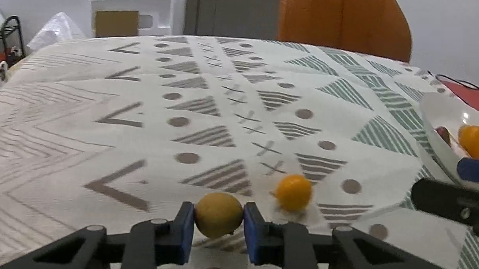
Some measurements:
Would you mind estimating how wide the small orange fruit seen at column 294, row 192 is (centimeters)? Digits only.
2.6
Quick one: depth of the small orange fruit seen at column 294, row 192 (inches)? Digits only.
7.5
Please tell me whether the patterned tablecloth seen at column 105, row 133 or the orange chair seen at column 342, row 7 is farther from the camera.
orange chair
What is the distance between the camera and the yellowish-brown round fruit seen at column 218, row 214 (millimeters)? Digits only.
144
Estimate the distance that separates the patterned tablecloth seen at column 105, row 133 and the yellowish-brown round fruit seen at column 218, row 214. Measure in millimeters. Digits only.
139
